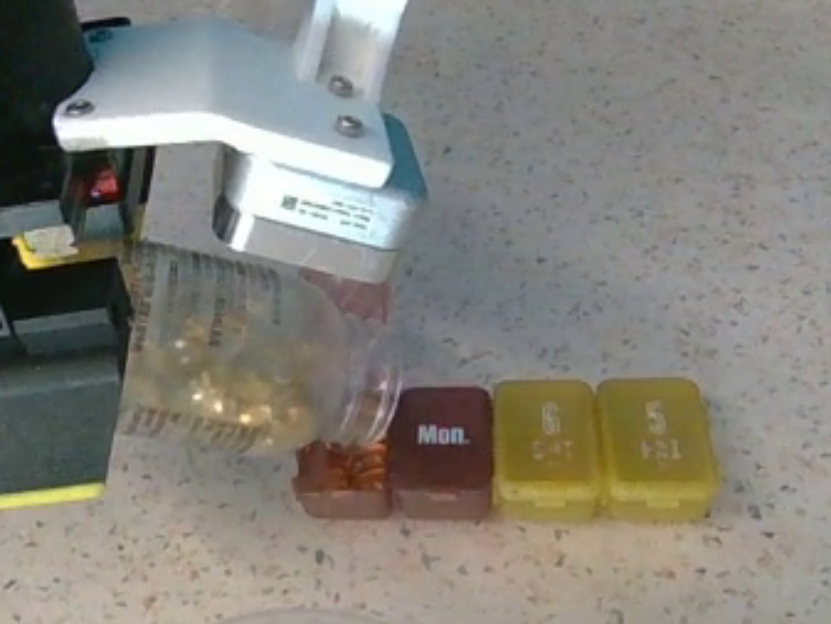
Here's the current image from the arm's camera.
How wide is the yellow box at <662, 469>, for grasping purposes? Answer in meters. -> Roughly 0.029 m
